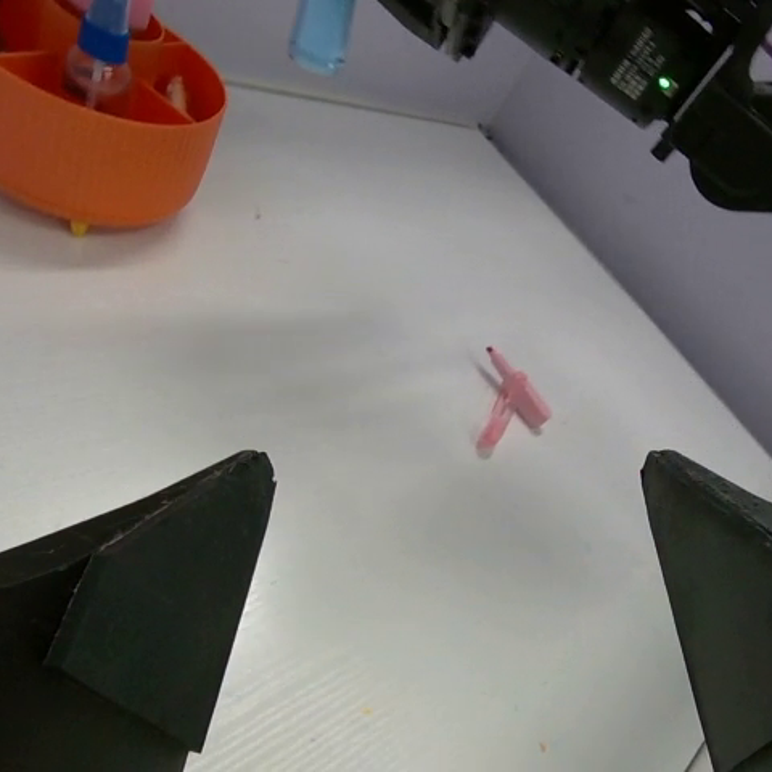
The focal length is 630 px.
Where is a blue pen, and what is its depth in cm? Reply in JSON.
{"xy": [320, 36], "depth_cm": 30.5}
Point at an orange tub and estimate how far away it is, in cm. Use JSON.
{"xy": [87, 168], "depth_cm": 35.8}
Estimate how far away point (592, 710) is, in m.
0.384
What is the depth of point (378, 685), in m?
0.322
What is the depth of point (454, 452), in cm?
46.0
